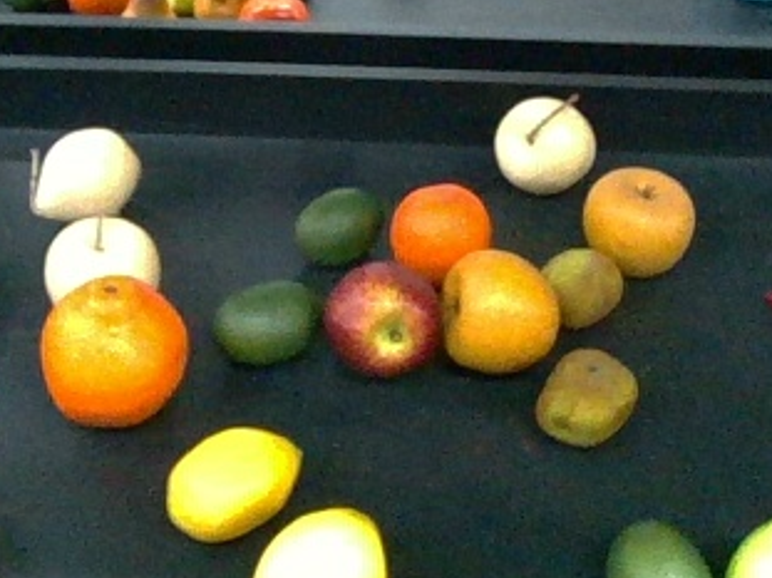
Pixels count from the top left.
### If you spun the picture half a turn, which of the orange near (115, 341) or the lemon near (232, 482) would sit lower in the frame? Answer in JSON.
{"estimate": "the orange"}

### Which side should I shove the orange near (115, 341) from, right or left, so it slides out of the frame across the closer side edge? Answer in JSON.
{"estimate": "right"}

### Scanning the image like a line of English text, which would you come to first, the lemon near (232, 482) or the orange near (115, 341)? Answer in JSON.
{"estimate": "the orange"}

